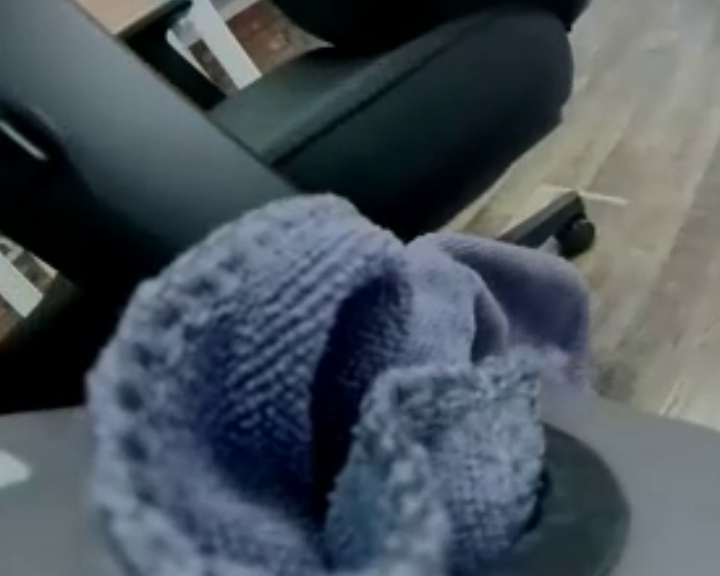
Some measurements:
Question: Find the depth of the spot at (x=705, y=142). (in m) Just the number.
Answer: 0.53

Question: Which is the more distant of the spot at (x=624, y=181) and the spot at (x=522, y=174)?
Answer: spot at (x=522, y=174)

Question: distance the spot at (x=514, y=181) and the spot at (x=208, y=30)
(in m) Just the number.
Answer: 0.76

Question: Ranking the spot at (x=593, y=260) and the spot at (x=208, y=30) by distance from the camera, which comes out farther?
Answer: spot at (x=208, y=30)

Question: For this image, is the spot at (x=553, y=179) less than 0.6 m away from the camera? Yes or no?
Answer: no

